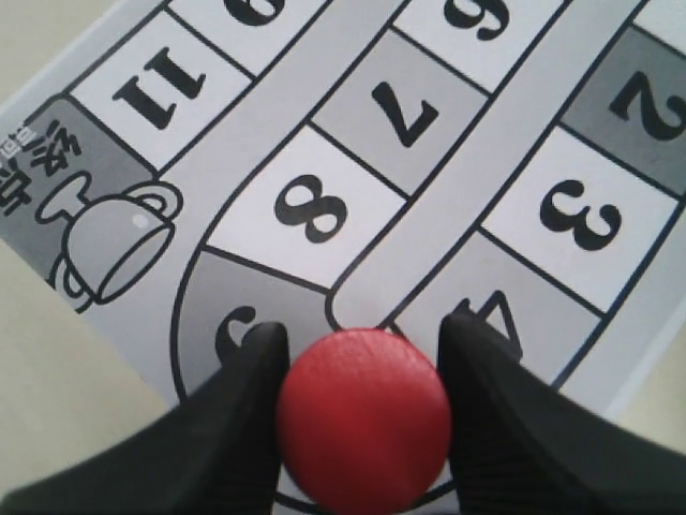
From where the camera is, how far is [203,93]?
18.0 cm

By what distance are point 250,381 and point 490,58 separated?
140 millimetres

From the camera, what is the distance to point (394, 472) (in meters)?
0.098

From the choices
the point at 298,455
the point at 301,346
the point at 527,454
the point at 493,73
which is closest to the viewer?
the point at 527,454

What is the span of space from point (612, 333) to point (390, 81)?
10.4cm

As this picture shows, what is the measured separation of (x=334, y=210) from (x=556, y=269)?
0.069 meters

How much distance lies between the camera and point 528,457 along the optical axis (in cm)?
6.4

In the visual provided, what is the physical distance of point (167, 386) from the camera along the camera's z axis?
0.154m

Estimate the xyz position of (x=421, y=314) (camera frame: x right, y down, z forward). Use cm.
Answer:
(2.4, 2.3, 15.6)

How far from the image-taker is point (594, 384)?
0.488ft

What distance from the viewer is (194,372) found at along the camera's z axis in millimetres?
155

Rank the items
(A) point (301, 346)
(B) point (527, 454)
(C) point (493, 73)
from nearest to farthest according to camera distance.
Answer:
1. (B) point (527, 454)
2. (A) point (301, 346)
3. (C) point (493, 73)

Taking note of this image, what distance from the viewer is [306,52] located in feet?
0.600

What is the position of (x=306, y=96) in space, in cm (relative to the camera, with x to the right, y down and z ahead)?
(-1.2, -4.7, 17.8)

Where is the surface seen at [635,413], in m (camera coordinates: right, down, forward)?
(0.081, 0.049, 0.147)

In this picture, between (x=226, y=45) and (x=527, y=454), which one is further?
(x=226, y=45)

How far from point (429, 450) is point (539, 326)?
70 millimetres

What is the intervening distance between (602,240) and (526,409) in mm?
101

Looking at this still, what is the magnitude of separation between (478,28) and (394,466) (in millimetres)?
146

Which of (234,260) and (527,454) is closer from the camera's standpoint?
(527,454)

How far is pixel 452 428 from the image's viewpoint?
0.341 ft

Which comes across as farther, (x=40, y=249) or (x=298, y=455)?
(x=40, y=249)

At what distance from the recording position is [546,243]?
161mm
